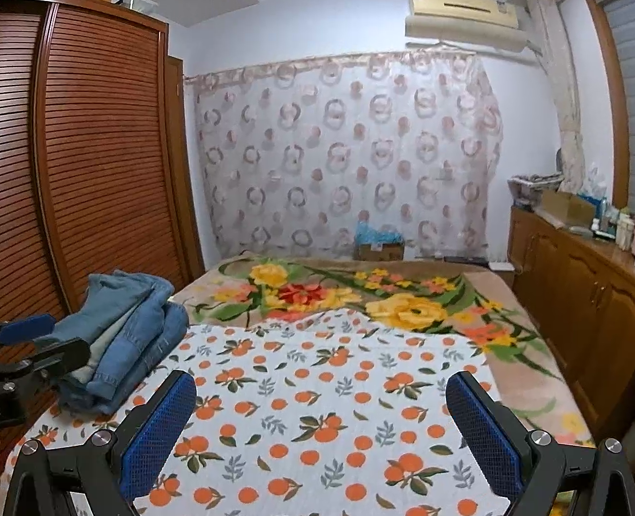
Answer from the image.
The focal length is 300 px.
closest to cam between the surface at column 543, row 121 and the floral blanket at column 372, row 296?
That would be the floral blanket at column 372, row 296.
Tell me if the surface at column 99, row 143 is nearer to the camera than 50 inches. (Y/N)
Y
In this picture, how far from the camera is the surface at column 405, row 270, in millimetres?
Depth: 1496 millimetres.
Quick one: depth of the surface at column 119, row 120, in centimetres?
96.3 centimetres.
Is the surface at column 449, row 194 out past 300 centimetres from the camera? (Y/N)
N
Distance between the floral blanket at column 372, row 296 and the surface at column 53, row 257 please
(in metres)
approx 1.195 metres
